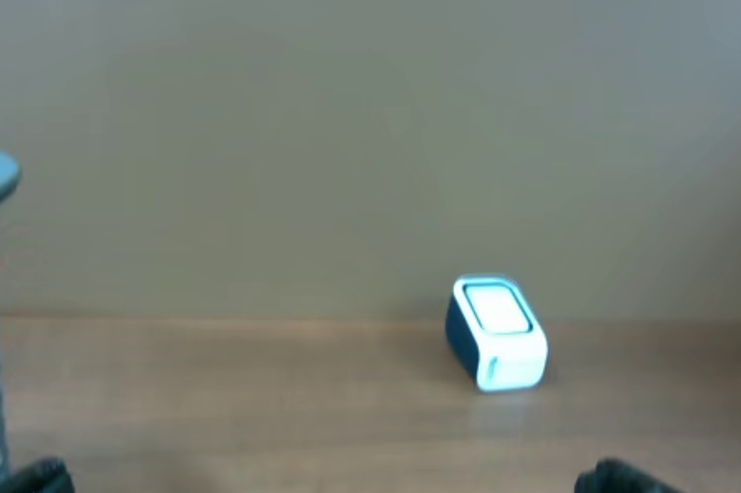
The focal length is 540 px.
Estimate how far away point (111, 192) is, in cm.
60.4
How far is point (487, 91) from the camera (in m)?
0.601
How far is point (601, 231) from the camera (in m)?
0.719
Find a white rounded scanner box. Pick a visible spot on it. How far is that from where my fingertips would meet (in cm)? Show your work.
Where the fingertips would meet: pixel (328, 488), depth ~ 9.5 cm
White rounded scanner box: pixel (495, 338), depth ~ 60.1 cm
Ahead = object depth - fingertip depth = 60.1 - 9.5 = 50.6 cm
Right of the fingertips ~ 18.2 cm
Down from the fingertips ~ 1.1 cm
Distance = sqrt(ahead**2 + right**2 + down**2) = sqrt(50.6**2 + 18.2**2 + 1.1**2) = 53.8 cm
